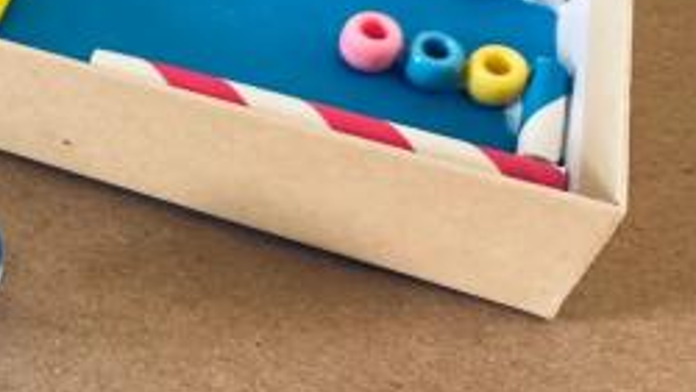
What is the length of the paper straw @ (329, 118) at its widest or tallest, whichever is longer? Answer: 7.4 centimetres
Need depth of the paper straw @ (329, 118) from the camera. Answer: 33.3 centimetres
